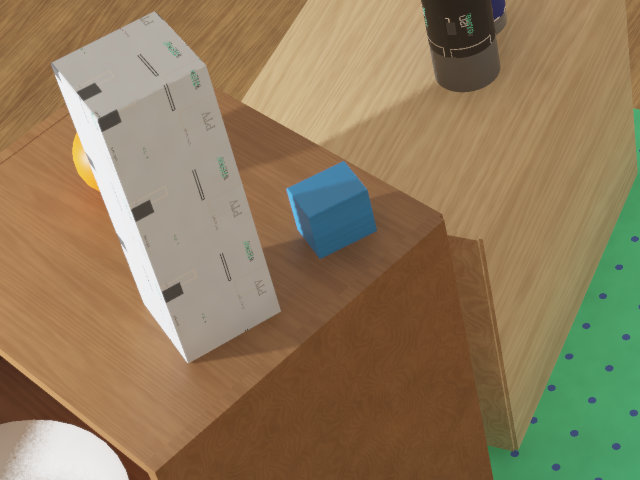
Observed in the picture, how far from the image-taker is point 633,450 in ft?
5.05

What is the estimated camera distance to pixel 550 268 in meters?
1.55

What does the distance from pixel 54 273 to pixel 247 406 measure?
19.1 cm

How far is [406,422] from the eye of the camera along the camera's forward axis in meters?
1.21

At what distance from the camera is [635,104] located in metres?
2.96

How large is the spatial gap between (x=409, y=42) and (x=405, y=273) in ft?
1.57

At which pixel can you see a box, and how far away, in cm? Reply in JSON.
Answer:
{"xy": [169, 182], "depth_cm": 98.6}

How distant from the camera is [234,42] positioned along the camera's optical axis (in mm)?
3302

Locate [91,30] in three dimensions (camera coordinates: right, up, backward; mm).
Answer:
(-467, 428, -3418)

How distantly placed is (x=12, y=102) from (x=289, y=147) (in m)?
2.18

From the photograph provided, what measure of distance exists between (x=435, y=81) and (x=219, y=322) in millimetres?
508

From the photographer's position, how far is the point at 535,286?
4.988ft

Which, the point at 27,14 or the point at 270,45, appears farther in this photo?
the point at 27,14

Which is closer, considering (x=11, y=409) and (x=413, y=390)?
(x=413, y=390)

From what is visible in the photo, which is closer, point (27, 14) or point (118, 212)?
point (118, 212)

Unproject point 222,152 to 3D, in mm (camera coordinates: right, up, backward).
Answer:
(-58, 52, -994)

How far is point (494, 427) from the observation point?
1.55 m

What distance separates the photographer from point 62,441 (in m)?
1.24
